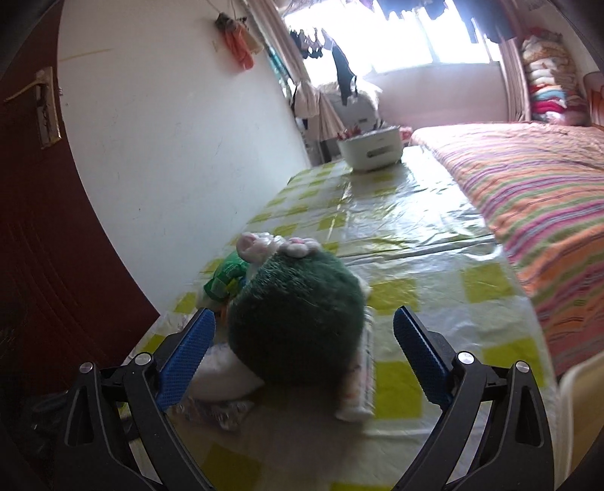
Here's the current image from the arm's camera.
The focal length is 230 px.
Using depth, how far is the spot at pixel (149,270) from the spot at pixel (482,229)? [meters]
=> roughly 0.723 m
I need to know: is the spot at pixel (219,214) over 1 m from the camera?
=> no
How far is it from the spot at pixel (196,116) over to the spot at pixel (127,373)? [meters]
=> approx 0.895 m
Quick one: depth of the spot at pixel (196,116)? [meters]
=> 0.691 m from the camera.
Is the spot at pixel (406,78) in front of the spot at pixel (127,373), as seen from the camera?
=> no
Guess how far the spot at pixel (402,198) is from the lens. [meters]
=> I'd say 0.442 m.
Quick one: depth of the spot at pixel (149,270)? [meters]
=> 0.516 m or so.
